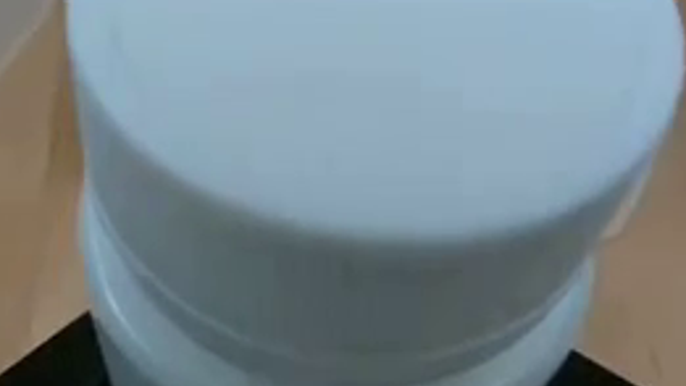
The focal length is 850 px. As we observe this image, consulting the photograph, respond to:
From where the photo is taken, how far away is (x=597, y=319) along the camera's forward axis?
28.1 centimetres

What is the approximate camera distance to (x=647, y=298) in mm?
286

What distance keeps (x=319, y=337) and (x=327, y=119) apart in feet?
0.049

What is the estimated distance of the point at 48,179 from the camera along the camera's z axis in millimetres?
314

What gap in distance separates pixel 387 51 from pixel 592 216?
0.017 m

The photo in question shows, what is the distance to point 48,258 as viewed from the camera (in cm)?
29.2

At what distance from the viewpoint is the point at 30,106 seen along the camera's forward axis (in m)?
0.337

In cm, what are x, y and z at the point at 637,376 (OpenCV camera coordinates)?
(8.7, 5.5, 27.0)

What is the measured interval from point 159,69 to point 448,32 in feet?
0.064

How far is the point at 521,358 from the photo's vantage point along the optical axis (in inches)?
2.66

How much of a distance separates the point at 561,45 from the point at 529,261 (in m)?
0.015

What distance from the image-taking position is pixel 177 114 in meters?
0.053

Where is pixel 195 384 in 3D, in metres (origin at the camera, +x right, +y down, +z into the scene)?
(-0.012, 0.015, 0.065)

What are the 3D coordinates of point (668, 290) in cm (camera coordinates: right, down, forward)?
(10.2, 3.1, 28.7)

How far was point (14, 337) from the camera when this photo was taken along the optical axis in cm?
27.3

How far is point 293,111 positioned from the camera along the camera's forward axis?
54 mm
